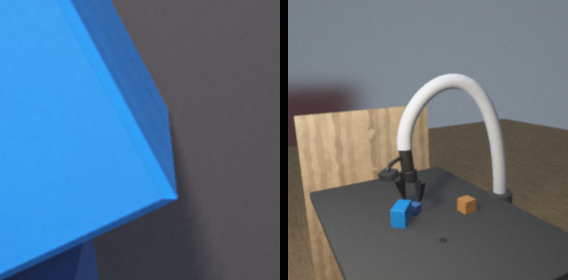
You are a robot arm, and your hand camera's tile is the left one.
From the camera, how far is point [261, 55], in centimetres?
Close to 14.0 centimetres.
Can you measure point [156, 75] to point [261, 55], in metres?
I'd say 0.022 metres.
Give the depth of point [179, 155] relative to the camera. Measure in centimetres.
Looks like 14.7 centimetres.
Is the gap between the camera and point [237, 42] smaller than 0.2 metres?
Yes
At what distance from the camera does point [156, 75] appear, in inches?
It's 5.6 inches away.
